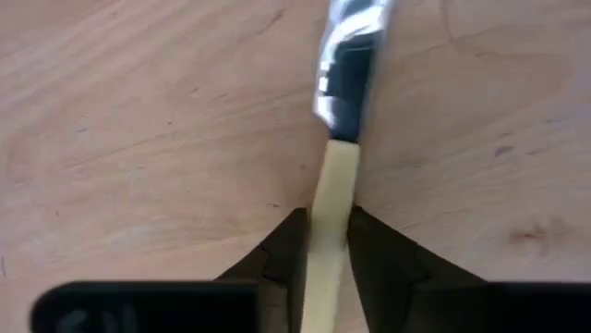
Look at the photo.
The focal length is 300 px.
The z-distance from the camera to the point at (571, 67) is 3.1 inches.
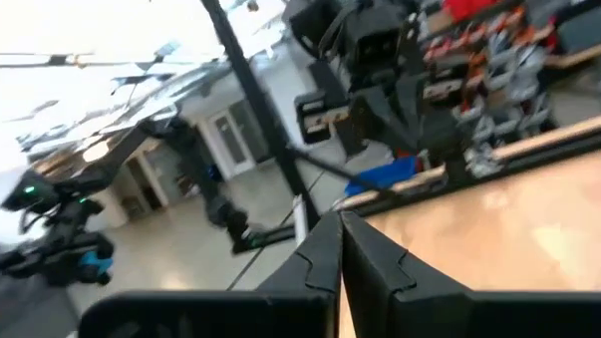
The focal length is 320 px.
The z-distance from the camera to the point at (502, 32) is 77.4 inches.
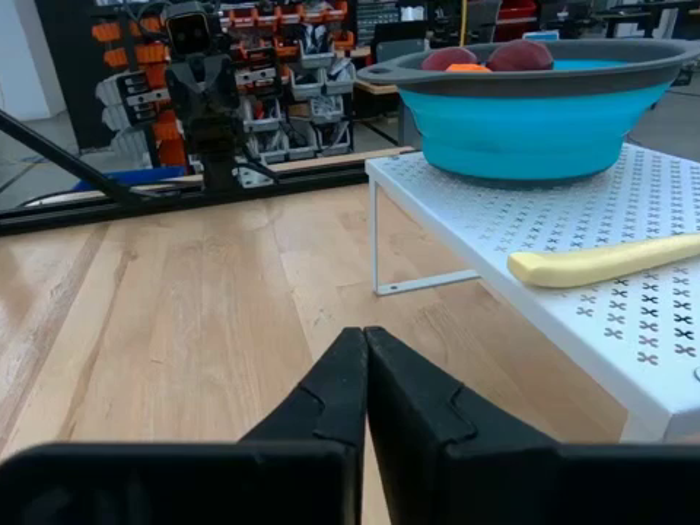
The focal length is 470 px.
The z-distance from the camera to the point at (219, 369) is 15.4 inches.
